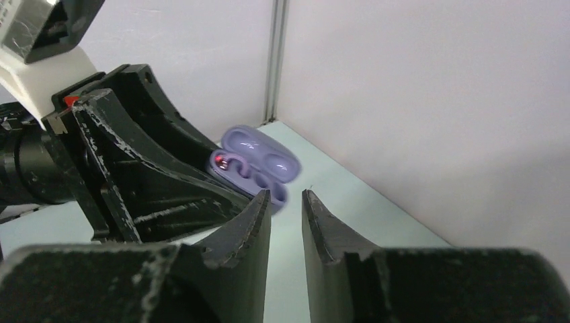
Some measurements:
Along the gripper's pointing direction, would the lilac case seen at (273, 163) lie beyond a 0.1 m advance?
no
